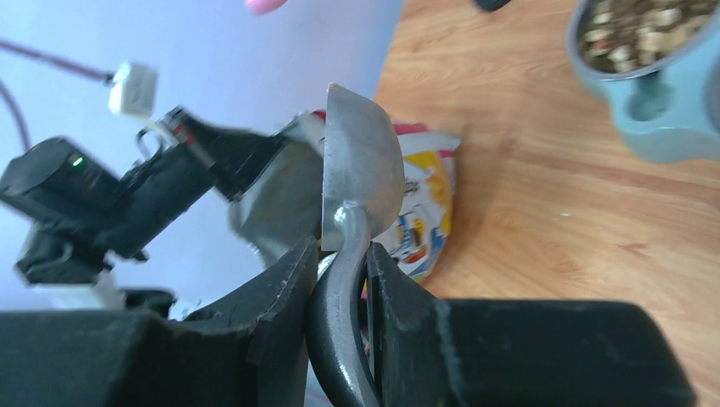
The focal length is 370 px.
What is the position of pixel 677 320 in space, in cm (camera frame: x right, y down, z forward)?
(27.3, 10.1, 30.6)

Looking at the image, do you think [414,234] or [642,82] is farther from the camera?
[414,234]

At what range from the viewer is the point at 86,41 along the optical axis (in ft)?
2.061

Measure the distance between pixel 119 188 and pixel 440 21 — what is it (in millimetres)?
599

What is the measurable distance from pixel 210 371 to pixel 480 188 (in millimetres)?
506

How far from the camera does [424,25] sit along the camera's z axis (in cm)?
71.1

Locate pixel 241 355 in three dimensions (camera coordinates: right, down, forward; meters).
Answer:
(-0.017, 0.024, 0.055)

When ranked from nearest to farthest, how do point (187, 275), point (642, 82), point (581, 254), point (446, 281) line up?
point (642, 82) → point (581, 254) → point (446, 281) → point (187, 275)

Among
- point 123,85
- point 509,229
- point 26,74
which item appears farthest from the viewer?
point 26,74

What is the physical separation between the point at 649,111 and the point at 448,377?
38.8 centimetres

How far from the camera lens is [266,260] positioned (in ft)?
1.347

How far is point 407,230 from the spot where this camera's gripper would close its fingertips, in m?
0.283

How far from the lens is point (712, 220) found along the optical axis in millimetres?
300

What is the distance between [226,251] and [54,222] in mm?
548

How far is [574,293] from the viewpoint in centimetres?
38.1

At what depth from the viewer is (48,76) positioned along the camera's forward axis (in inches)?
24.34

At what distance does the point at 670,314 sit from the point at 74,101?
0.886 meters

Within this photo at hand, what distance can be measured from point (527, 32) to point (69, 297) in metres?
0.653

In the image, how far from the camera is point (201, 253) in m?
0.828

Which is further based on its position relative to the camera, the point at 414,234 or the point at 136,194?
the point at 414,234

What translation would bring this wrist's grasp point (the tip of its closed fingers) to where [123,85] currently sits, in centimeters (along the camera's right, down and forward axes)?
(-18.5, -11.3, 14.7)

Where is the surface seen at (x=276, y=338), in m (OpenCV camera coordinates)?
(-0.017, 0.029, 0.077)

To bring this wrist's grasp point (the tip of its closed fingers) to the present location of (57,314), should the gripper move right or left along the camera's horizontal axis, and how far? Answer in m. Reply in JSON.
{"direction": "left", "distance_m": 0.022}

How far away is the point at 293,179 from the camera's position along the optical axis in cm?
39.5

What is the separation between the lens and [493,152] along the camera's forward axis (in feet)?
1.666

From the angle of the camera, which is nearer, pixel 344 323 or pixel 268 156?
pixel 344 323

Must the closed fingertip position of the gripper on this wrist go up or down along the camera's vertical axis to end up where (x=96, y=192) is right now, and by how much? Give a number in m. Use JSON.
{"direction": "up", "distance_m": 0.026}
